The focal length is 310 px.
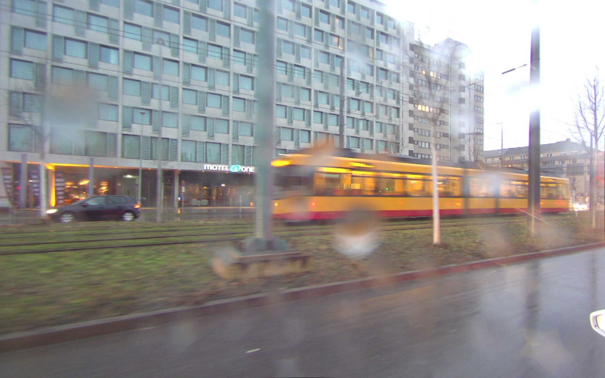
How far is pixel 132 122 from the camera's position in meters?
32.4

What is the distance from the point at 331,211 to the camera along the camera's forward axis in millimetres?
13962

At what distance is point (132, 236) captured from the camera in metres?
9.07

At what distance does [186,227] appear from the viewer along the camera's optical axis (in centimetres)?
1123

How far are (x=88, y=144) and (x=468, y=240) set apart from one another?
3458 cm

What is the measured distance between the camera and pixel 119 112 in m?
31.8

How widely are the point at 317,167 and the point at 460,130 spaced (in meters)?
73.7

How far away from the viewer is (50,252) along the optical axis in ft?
21.6

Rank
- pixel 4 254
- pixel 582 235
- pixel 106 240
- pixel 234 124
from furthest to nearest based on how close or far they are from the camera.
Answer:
pixel 234 124 > pixel 582 235 > pixel 106 240 > pixel 4 254

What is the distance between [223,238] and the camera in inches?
349

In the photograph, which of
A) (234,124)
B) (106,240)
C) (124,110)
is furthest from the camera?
(234,124)

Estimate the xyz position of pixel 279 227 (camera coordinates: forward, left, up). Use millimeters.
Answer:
(11639, 928, -1307)

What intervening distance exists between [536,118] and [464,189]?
925cm

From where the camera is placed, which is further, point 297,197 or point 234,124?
point 234,124

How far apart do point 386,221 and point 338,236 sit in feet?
18.7

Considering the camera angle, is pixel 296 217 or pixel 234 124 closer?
pixel 296 217

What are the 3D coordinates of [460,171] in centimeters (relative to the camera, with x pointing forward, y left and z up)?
(1894, -951, 119)

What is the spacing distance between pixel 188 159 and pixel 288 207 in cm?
2543

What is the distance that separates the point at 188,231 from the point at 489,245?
8.91m

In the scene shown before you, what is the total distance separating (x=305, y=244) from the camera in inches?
328

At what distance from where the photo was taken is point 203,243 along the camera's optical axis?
7.97 m

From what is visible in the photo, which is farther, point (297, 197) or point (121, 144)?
point (121, 144)

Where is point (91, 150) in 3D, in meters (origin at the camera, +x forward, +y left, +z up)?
(30.96, 21.33, 3.92)
